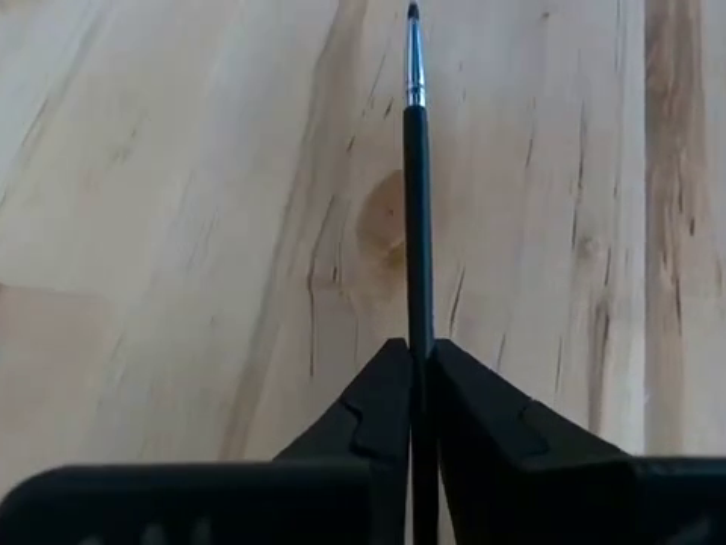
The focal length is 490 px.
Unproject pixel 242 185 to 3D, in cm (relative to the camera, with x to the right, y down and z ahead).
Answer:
(-3.4, -2.4, 14.0)

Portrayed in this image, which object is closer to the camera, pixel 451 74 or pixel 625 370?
pixel 625 370

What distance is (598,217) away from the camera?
12.8 cm

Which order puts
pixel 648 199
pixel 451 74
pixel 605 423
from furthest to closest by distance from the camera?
pixel 451 74 → pixel 648 199 → pixel 605 423

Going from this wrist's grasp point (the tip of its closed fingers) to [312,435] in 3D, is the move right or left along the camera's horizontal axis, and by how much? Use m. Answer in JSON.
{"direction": "left", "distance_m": 0.021}

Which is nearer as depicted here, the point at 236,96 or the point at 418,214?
the point at 418,214

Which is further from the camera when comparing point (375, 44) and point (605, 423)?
point (375, 44)

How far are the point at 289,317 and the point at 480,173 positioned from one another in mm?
65

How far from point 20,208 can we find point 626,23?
19.1 centimetres

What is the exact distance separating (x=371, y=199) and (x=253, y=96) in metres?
0.052

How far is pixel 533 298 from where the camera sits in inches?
4.76

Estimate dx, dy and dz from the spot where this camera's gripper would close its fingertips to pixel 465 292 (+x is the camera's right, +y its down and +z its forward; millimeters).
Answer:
(12, -14, 14)

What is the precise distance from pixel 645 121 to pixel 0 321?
18.4 cm

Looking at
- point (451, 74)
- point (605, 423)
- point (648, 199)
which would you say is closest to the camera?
point (605, 423)

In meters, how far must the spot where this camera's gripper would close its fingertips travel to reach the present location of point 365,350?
0.017

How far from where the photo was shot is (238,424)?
0.376 feet

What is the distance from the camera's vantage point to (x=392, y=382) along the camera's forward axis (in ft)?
0.266

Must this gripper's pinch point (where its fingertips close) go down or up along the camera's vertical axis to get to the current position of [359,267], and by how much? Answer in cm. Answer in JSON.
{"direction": "up", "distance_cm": 2.0}

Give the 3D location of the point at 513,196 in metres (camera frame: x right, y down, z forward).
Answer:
(0.041, -0.021, 0.132)

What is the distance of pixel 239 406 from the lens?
0.116 metres

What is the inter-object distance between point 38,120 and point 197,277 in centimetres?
7.8

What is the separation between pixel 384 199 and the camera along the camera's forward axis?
135mm

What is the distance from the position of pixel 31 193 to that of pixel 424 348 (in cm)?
12.2

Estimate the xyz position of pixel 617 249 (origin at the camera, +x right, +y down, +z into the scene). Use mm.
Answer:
(66, -6, 124)

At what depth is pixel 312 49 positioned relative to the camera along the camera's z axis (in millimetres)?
157

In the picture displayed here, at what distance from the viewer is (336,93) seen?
0.150 metres

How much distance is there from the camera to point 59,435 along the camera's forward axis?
0.116 m
